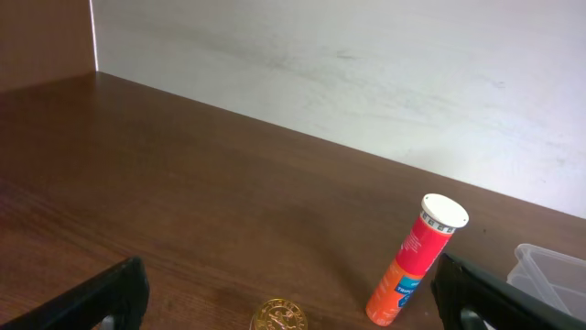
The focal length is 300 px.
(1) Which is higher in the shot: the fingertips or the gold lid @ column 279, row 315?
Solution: The fingertips are higher in the shot.
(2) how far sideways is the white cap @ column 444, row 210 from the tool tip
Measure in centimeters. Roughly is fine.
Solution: Probably 11 cm right.
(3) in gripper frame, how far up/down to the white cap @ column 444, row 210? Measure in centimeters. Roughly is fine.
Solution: Move the gripper 5 cm down.
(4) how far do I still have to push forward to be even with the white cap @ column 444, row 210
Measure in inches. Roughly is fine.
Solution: 4 in in the pointing direction.
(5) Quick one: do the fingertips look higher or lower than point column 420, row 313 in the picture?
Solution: The fingertips are higher in the picture.
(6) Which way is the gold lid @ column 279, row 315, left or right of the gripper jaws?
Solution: Left, as far as I can tell.
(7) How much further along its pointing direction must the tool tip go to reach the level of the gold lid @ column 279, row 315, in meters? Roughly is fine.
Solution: I'd say 0.11 m.
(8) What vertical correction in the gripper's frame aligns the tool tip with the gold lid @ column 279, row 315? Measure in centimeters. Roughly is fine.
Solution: Go 16 cm down.
